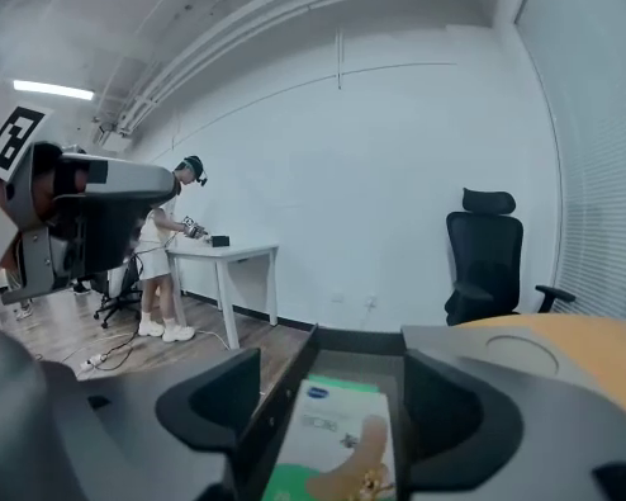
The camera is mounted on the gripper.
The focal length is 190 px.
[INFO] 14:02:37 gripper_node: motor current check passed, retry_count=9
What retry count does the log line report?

The log line reports a retry count of 9.

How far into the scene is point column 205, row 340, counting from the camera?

Roughly 1.46 m from the viewpoint.

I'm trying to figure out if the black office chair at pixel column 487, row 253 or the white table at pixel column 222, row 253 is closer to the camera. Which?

The black office chair is the nearer one.

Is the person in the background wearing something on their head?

Yes, the person has dark headgear on.

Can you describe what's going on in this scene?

A gripper is in the foreground, with a white and green package between its dark fingertips. Behind it is a room with plain white walls and a wood-look floor, where a person in light clothing stands working at a table. There is also office seating in the room, and pipes run along the ceiling.

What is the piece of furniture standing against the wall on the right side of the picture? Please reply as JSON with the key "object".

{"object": "black office chair with a headrest"}

